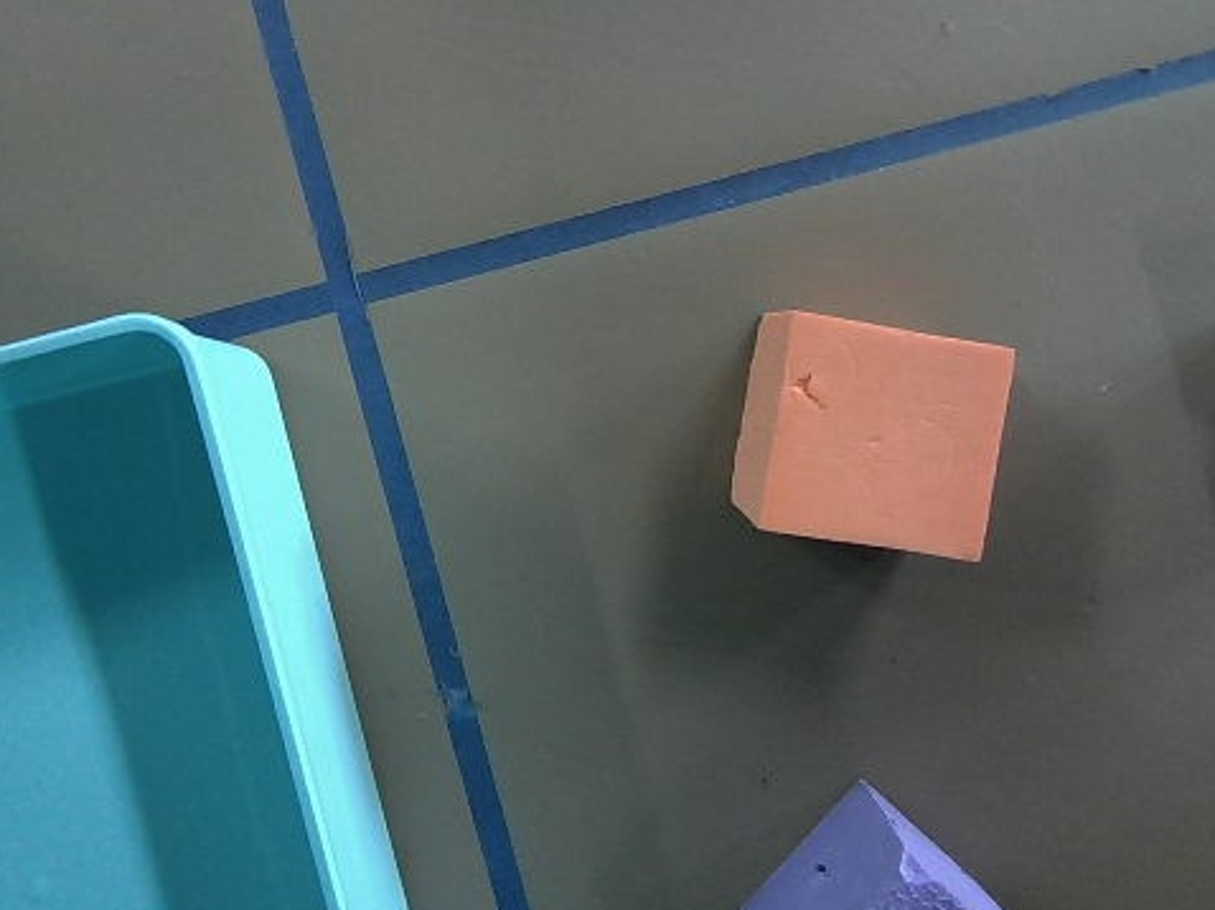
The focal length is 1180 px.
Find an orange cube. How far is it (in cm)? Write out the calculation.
Location: (868, 446)
Endpoints: (853, 541), (888, 328)
Span in the image = sqrt((888 - 853)**2 + (541 - 328)**2) = 216 px
Physical span ~ 5.9 cm
Depth = focal length * physical span / span in the image = 1180 * 5.9 / 216 = 32.2 cm
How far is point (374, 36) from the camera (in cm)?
37.5
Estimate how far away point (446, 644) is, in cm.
38.0
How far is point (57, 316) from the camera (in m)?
0.37
